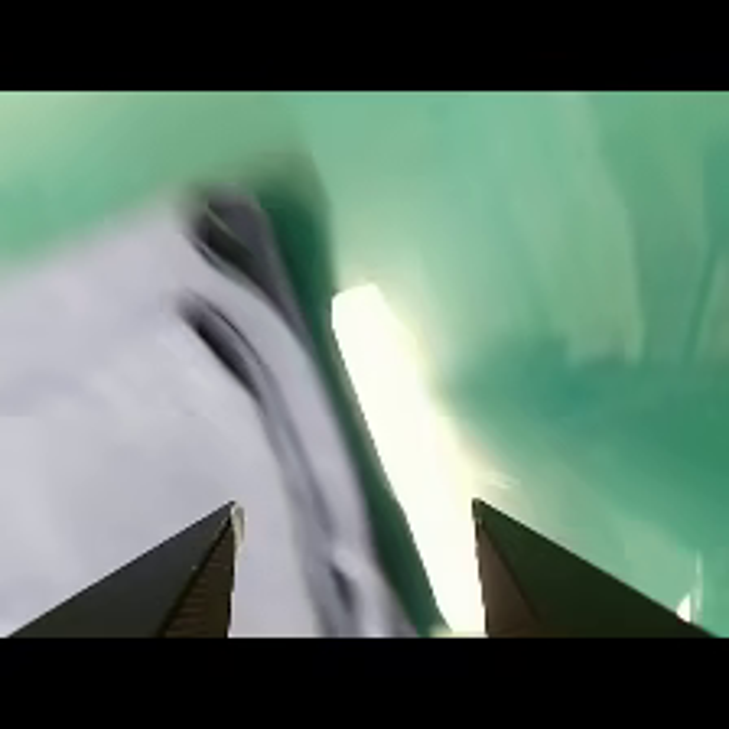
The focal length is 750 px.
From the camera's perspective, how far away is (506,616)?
0.145 metres

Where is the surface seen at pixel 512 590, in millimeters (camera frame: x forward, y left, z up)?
(139, -36, -35)

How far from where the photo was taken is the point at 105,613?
110mm

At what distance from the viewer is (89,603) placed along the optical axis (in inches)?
4.44

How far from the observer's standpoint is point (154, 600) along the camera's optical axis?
115mm

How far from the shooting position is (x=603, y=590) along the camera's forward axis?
120mm

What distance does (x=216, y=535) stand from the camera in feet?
0.472

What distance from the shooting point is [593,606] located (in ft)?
0.371

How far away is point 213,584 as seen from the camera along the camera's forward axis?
0.139 m

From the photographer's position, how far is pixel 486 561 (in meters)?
0.158
